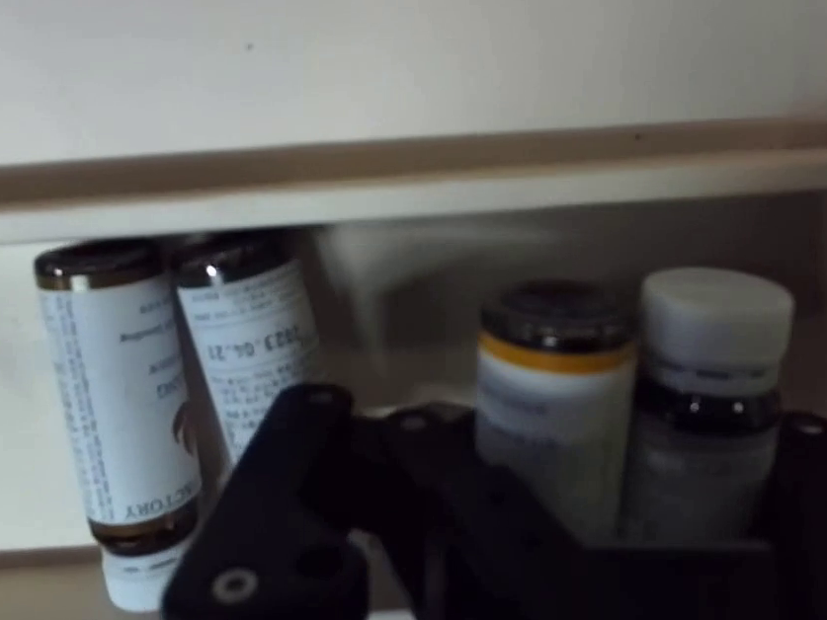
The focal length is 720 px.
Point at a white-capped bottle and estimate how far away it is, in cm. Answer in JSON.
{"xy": [105, 290], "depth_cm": 13.6}
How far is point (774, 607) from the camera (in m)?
0.086
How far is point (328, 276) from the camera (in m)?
0.157
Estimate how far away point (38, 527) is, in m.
0.172
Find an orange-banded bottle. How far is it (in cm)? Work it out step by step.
Position in the image: (557, 325)
Edge pixels: (476, 404), (628, 415)
Apparent size = √((628 - 476)² + (415 - 404)²) = 152 px
Real size ≈ 2.5 cm
Distance from the camera = focal length × real size / apparent size = 720 × 2.5 / 152 = 11.8 cm
